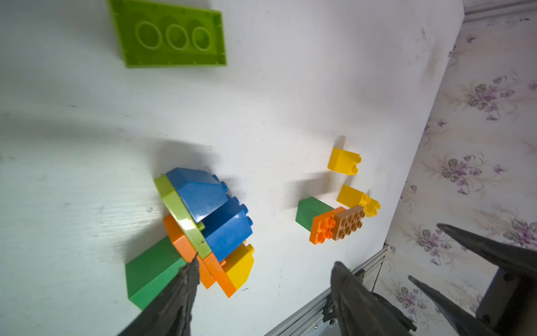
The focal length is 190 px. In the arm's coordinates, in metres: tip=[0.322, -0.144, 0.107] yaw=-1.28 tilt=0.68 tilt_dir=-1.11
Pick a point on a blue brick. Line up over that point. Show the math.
Blue brick: at (200, 189)
Going straight down, the gripper lands at: (210, 210)
Offset right in the image ≈ -0.005 m
Offset up in the image ≈ 0.018 m
Image right, in the arm's axes = (cos(yaw), sin(yaw)) = (cos(-1.28), sin(-1.28)) = (0.287, -0.958)
Image up, in the arm's axes = (-sin(yaw), cos(yaw)) = (0.958, 0.287)
Move = offset right × image right + offset up × image up = -0.005 × (0.287, -0.958) + 0.018 × (0.958, 0.287) = (0.016, 0.010) m
New position = tip + move = (0.322, -0.144) + (0.016, 0.010) = (0.338, -0.134) m
Distance to move = √(0.016² + 0.010²) = 0.019 m
Already lined up (within 0.02 m)? 0.019 < 0.02, so yes
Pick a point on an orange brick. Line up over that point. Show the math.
Orange brick: at (323, 222)
Going straight down, the gripper lands at: (210, 210)
Offset right in the image ≈ 0.133 m
Offset up in the image ≈ -0.063 m
Image right, in the arm's axes = (cos(yaw), sin(yaw)) = (cos(-1.28), sin(-1.28)) = (0.287, -0.958)
Image up, in the arm's axes = (-sin(yaw), cos(yaw)) = (0.958, 0.287)
Move = offset right × image right + offset up × image up = 0.133 × (0.287, -0.958) + (-0.063) × (0.958, 0.287) = (-0.022, -0.145) m
New position = tip + move = (0.322, -0.144) + (-0.022, -0.145) = (0.300, -0.289) m
Distance to move = √((-0.022)² + (-0.145)²) = 0.147 m
Already lined up (within 0.02 m)? 0.147 ≥ 0.02, so no
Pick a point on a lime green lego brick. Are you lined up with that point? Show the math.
Lime green lego brick: at (168, 35)
Going straight down, the gripper lands at: (210, 210)
Offset right in the image ≈ -0.005 m
Offset up in the image ≈ 0.111 m
Image right, in the arm's axes = (cos(yaw), sin(yaw)) = (cos(-1.28), sin(-1.28)) = (0.287, -0.958)
Image up, in the arm's axes = (-sin(yaw), cos(yaw)) = (0.958, 0.287)
Move = offset right × image right + offset up × image up = -0.005 × (0.287, -0.958) + 0.111 × (0.958, 0.287) = (0.105, 0.037) m
New position = tip + move = (0.322, -0.144) + (0.105, 0.037) = (0.427, -0.107) m
Distance to move = √(0.105² + 0.037²) = 0.111 m
Lined up (within 0.02 m)? 0.111 ≥ 0.02, so no
